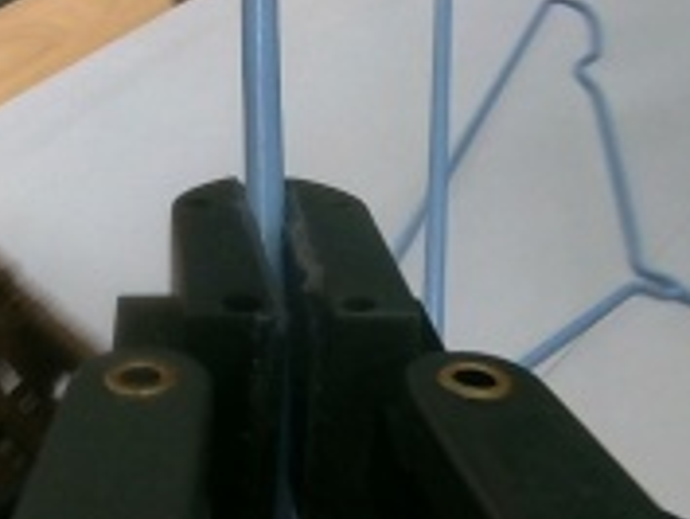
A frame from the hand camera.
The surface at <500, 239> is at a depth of 41.6 cm.
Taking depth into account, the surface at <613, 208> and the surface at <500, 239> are 6.3 cm apart.
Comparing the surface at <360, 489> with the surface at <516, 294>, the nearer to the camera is the surface at <360, 489>.
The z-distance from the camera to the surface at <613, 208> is 44.0 cm.
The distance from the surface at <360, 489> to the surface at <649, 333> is 32.7 cm.
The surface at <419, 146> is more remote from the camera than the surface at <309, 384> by 36.4 cm.
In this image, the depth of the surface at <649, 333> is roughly 39.1 cm.
